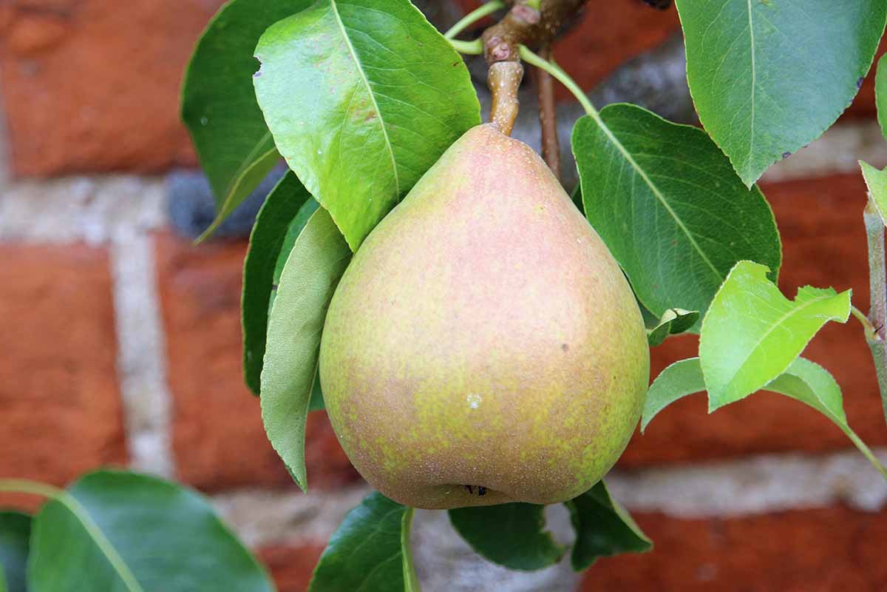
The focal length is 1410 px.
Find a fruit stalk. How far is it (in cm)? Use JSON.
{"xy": [505, 94], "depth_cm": 36.6}
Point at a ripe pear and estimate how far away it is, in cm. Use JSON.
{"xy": [483, 340], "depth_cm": 32.0}
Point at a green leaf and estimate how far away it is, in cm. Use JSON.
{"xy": [298, 337], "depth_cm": 35.6}
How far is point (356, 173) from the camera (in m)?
0.350
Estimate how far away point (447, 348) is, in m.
0.322
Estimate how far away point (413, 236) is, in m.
0.338
